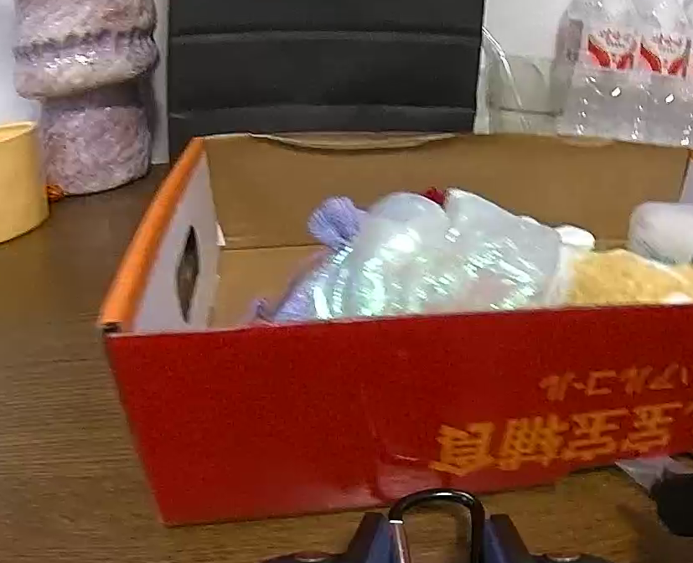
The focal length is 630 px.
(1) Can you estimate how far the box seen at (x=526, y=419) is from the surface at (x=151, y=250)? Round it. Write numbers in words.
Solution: thirteen centimetres
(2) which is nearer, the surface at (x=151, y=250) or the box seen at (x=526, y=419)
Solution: the box seen at (x=526, y=419)
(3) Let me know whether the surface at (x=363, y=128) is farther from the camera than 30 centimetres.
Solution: yep
